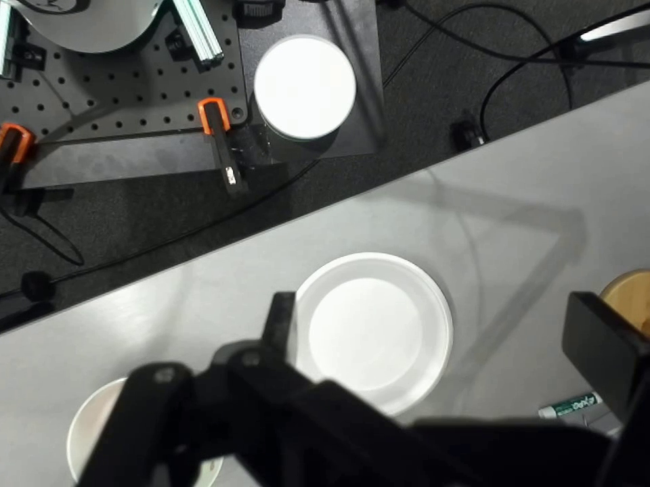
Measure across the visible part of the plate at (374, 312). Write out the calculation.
Real size ≈ 21.7 cm
Edge pixels: (298, 291), (447, 361)
Apparent size = √((447 - 298)² + (361 - 291)²) = 165 px
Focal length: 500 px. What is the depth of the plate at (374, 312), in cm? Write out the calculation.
Distance = focal length · real size / apparent size = 500 · 21.7 / 165 = 65.8 cm
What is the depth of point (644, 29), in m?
1.419
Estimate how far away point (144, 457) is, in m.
0.085
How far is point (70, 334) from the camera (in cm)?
62.3
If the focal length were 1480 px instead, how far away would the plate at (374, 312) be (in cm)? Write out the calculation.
Distance = focal length · real size / apparent size = 1480 · 21.7 / 165 = 194.6 cm
